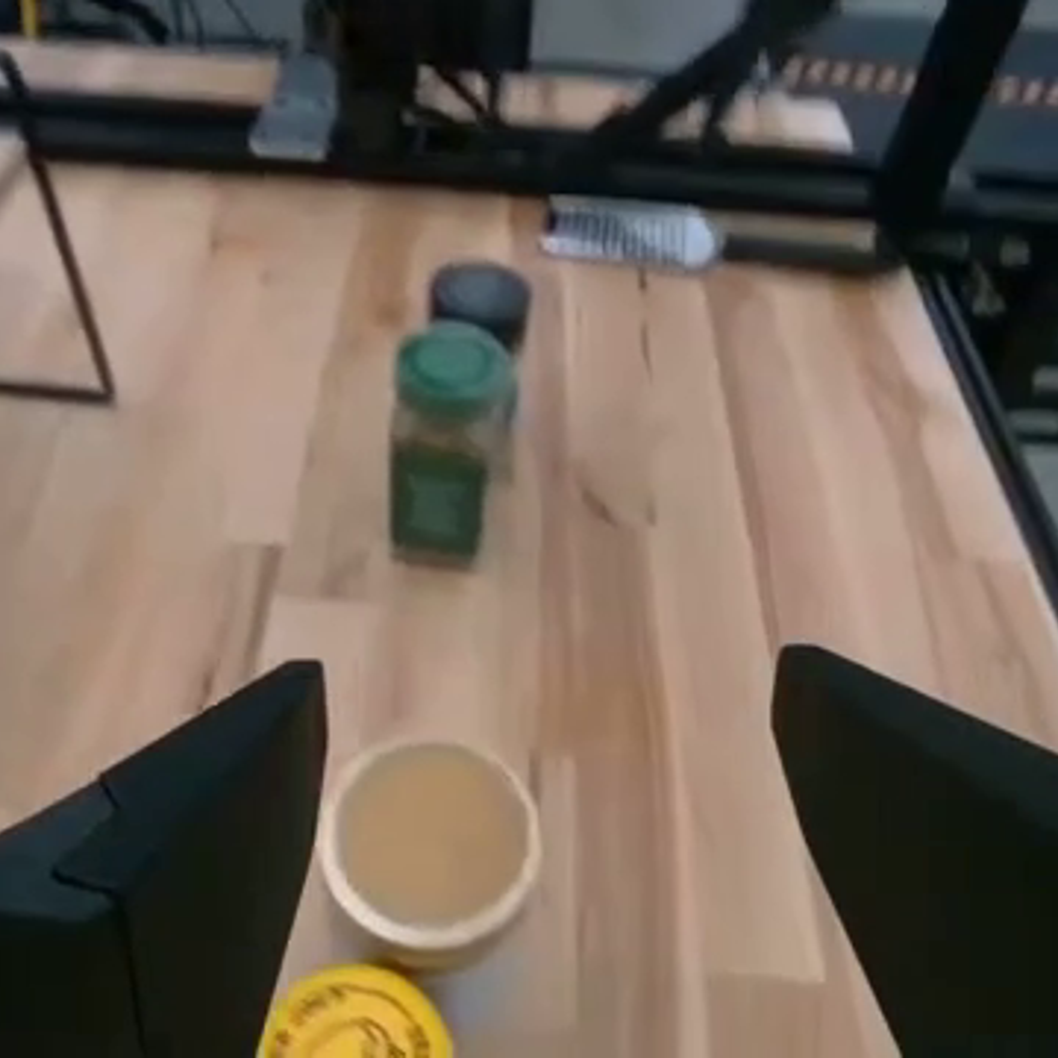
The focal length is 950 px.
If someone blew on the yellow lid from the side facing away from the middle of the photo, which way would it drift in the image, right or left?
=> Right
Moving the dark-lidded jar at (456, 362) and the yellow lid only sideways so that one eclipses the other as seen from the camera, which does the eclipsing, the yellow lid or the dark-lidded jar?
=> The yellow lid
